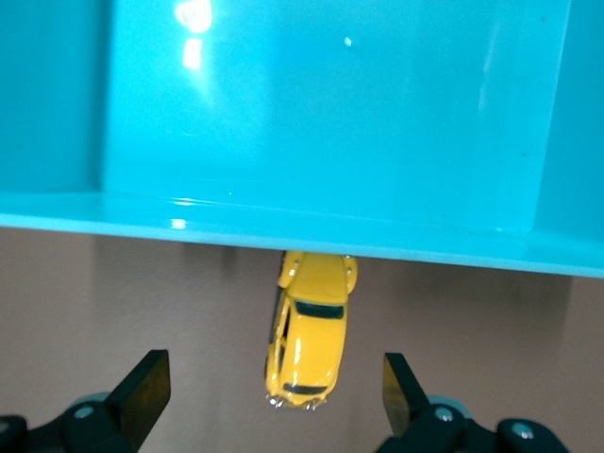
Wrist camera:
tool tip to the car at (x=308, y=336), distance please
2.3 inches.

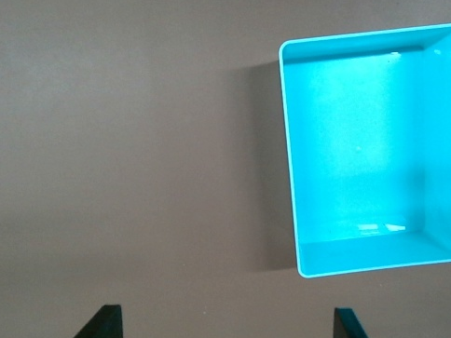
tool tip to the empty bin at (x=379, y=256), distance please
16.8 inches.

